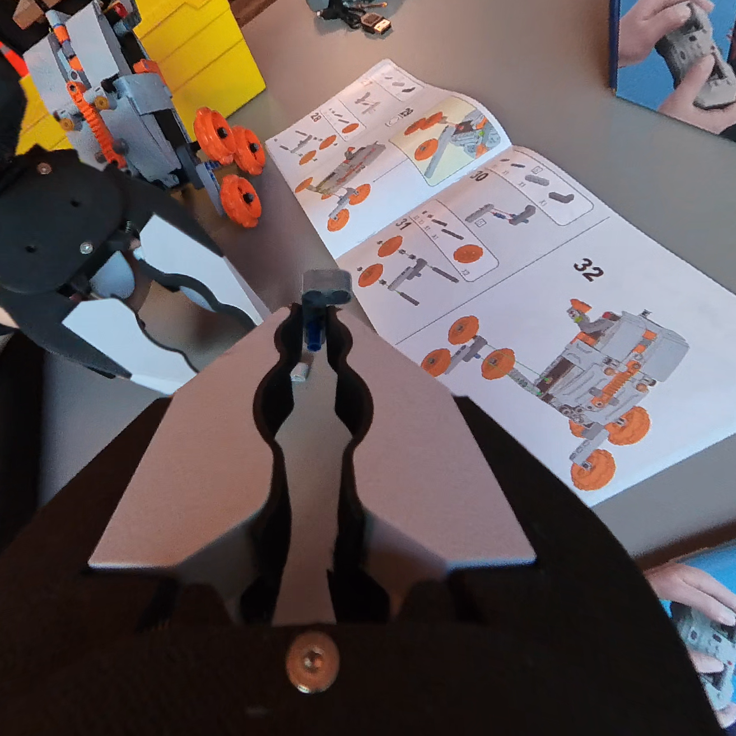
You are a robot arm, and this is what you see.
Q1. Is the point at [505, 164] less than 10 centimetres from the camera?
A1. No

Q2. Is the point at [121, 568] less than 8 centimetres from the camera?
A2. Yes

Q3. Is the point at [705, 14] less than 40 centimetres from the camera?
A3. Yes

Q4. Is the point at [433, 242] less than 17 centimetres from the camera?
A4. No

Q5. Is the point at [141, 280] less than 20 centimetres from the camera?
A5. No

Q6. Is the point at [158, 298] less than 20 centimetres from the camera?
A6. No

